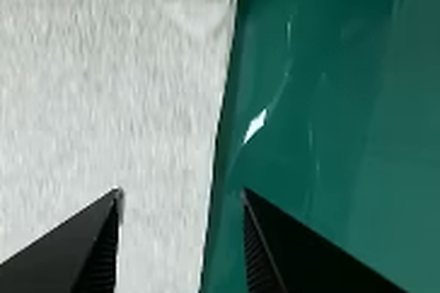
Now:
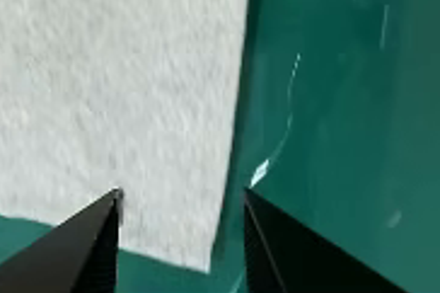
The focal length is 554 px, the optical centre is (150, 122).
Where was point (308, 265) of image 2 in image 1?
on the gripper
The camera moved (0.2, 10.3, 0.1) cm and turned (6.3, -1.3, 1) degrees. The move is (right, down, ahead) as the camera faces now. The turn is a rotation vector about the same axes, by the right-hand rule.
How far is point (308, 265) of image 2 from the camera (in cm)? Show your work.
Same point in image 1: it moves with the camera, so can't triangulate
Depth ~ 11.4 cm
